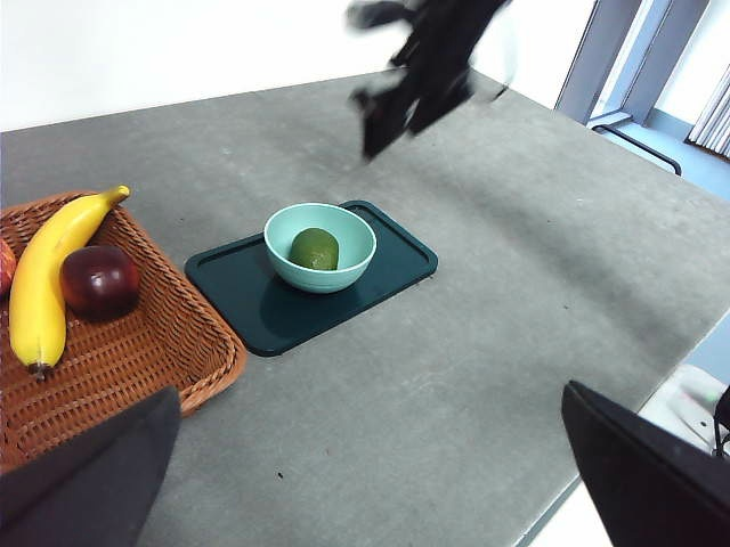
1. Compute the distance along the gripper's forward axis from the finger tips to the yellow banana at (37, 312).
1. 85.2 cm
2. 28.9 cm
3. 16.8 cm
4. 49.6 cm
2
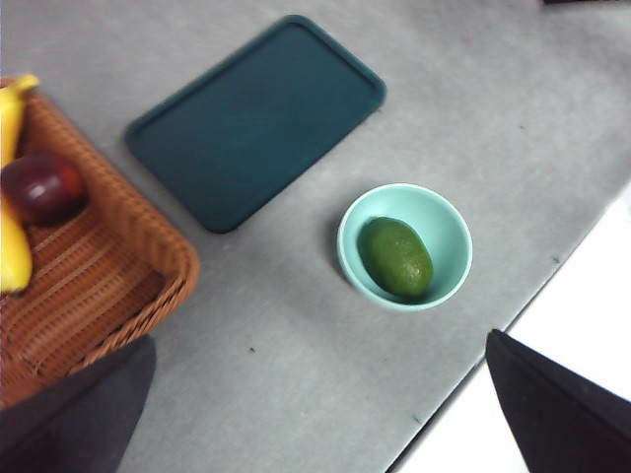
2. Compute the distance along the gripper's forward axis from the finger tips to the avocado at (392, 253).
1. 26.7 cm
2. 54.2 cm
1
